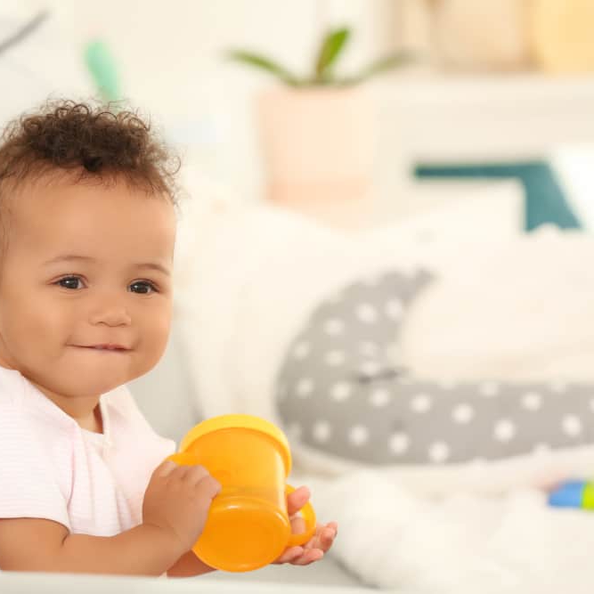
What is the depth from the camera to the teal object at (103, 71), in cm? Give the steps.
Edge pixels: (90, 41), (117, 102)
True span across the line of sight ≈ 12.1 cm
Span in pixels = √((117 - 90)² + (102 - 41)²) = 67 px
Focal length ≈ 2230 px
Depth = focal length × true span / span in pixels = 2230 × 12.1 / 67 = 402.7 cm
